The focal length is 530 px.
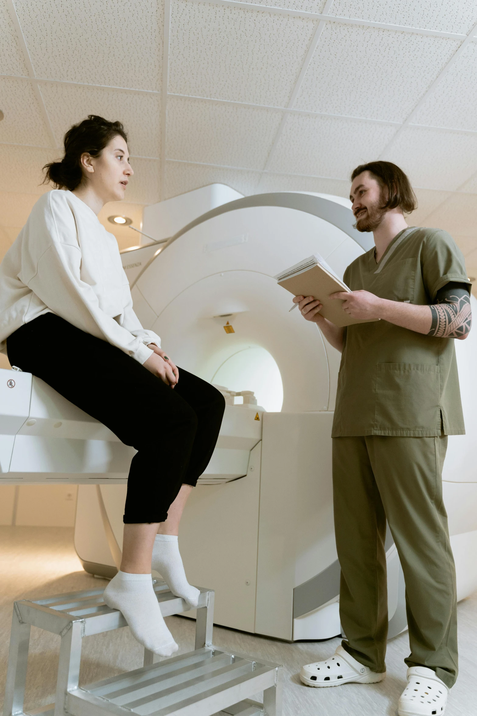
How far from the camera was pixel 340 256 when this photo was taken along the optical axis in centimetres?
176

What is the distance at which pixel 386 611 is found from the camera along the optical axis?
136 centimetres

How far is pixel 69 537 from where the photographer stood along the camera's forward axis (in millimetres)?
3590

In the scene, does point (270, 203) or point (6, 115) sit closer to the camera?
point (270, 203)

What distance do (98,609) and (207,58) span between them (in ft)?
7.08

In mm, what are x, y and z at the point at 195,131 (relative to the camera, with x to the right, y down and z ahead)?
(-223, -1185, 2756)

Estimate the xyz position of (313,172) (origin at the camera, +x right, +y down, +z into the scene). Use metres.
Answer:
(0.45, -1.09, 3.12)

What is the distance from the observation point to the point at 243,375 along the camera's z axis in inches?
91.2

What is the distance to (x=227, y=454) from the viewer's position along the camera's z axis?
1.64m

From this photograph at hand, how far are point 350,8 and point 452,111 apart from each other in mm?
809

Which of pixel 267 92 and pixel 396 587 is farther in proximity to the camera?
pixel 267 92

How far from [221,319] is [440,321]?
0.98 meters

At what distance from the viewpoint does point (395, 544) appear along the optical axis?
4.03ft

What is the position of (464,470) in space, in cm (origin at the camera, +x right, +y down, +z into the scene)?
(70, 35, 163)

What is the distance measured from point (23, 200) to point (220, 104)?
1.80m

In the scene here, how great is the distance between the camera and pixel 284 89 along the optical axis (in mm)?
2424

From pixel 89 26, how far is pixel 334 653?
95.0 inches

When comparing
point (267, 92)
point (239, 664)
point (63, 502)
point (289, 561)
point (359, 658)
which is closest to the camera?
point (239, 664)

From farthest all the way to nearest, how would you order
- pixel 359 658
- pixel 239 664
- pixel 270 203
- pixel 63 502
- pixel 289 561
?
pixel 63 502 > pixel 270 203 > pixel 289 561 > pixel 359 658 > pixel 239 664

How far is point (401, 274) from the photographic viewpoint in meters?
1.35

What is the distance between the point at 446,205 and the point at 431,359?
252 centimetres

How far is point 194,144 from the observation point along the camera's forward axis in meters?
2.87

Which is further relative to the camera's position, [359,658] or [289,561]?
[289,561]
